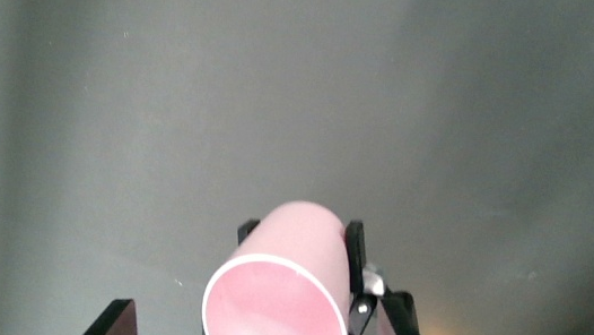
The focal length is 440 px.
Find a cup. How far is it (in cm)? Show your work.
Location: (280, 324)
Edge pixels: (202, 299), (350, 299)
Size in pixels = 350 − 202 = 148 px
True size ≈ 7.1 cm
Depth = focal length × true size ÷ size in pixels = 440 × 7.1 ÷ 148 = 21.1 cm
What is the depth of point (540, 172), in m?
0.63
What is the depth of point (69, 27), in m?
0.57
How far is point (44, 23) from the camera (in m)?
0.57
